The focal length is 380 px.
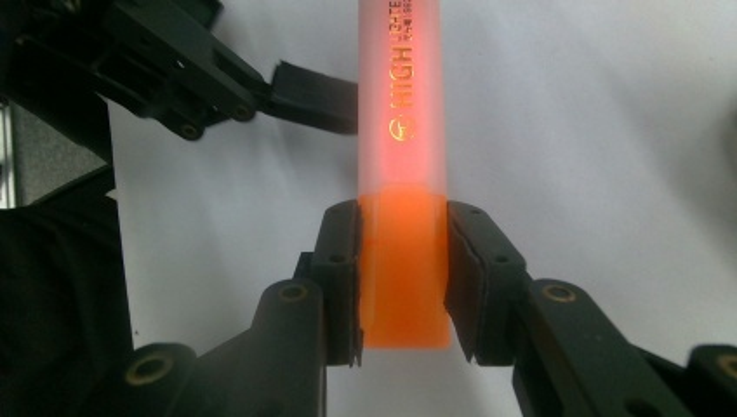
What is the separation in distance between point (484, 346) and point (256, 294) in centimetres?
11.2

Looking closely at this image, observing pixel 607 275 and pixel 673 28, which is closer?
pixel 607 275

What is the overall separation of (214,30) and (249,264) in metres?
0.13

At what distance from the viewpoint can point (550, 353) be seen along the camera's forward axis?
0.06 m

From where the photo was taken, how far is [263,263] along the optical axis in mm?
164

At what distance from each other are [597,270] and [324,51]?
0.16m

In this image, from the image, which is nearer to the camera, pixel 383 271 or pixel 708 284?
pixel 383 271

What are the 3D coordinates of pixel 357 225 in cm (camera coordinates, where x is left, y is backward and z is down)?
(0.2, -8.6, 0.4)

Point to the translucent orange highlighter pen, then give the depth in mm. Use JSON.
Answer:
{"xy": [402, 157], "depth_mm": 84}

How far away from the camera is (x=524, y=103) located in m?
0.16

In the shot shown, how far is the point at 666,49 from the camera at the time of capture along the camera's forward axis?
159 mm

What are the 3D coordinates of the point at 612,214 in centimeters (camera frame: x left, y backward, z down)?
(-9.4, -14.5, 0.3)

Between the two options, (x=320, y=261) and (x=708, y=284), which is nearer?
(x=320, y=261)

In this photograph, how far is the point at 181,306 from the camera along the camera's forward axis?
164 millimetres

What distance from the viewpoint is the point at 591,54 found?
0.16 metres

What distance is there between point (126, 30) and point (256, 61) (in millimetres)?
91

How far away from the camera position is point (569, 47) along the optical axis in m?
0.17

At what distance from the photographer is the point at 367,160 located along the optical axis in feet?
0.28
